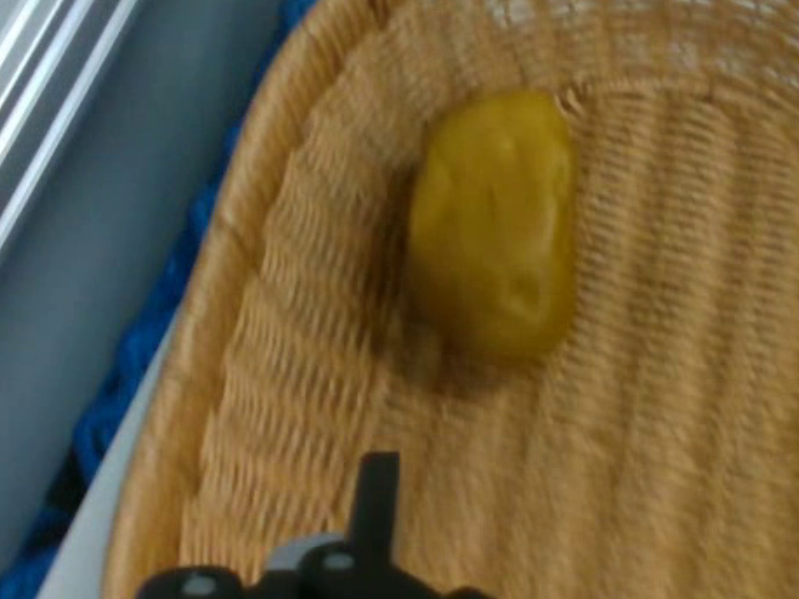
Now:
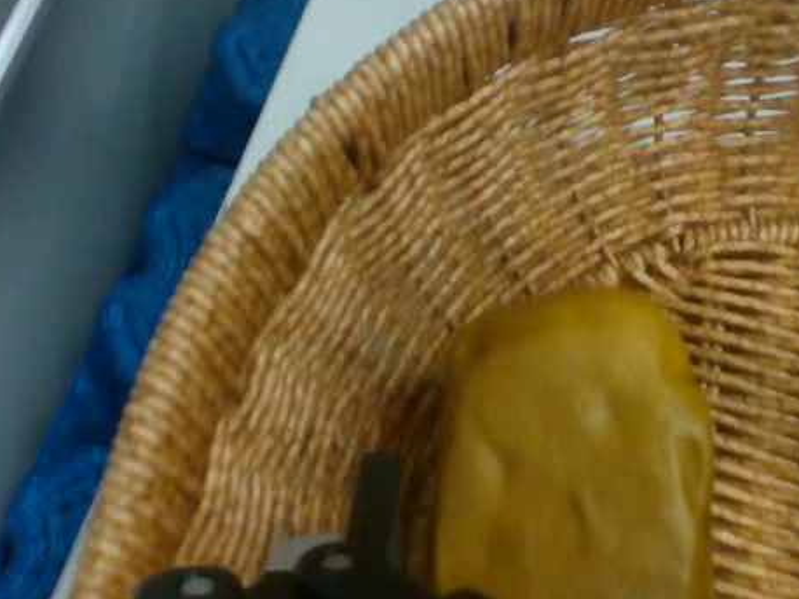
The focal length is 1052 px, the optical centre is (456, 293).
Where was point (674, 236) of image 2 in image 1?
[579, 84]
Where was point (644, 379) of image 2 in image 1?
[535, 134]
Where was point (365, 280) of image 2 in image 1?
[380, 95]
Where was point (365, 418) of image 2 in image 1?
[379, 186]
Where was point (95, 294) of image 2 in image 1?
[178, 211]
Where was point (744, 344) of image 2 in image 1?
[619, 149]
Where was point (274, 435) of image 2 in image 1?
[319, 176]
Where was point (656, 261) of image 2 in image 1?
[568, 99]
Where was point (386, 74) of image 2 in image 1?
out of view
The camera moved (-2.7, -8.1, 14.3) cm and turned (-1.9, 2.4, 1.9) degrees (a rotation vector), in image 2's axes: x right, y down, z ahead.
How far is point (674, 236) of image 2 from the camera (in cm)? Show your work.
In image 1: (579, 84)
Lens distortion: small
Corrected for the turn = (579, 84) rotated by (1.9, -2.4, -1.9) degrees = (528, 45)
Parallax in y = 45 - 236 = -191 px
Pixels from centre = 45 - 293 = -248 px
Depth = (focal length * move down - pixels from centre * move ahead) / parallax = (1052 * (-8.1) - (-248) * 14.3) / (-191) = (-8521.2 - (-3546.4)) / (-191) = -4974.8 / (-191) = 26.0 cm
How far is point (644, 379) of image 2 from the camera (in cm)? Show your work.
In image 1: (535, 134)
Lens distortion: small
Corrected for the turn = (535, 134) rotated by (1.9, -2.4, -1.9) degrees = (485, 97)
Parallax in y = 97 - 379 = -282 px
Pixels from centre = 97 - 293 = -196 px
Depth = (focal length * move down - pixels from centre * move ahead) / parallax = (1052 * (-8.1) - (-196) * 14.3) / (-282) = (-8521.2 - (-2802.8)) / (-282) = -5718.4 / (-282) = 20.3 cm
